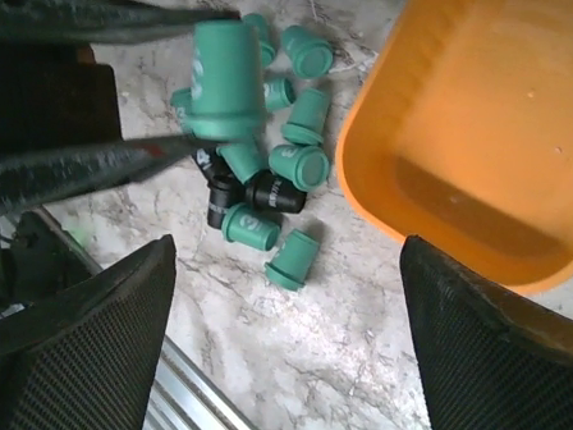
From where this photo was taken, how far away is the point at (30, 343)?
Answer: Approximately 7.5 cm.
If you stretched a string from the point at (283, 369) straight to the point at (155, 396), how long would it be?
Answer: About 15.8 cm apart.
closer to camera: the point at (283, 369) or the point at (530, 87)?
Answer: the point at (530, 87)
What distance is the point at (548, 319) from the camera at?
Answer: 8.7 cm or so.
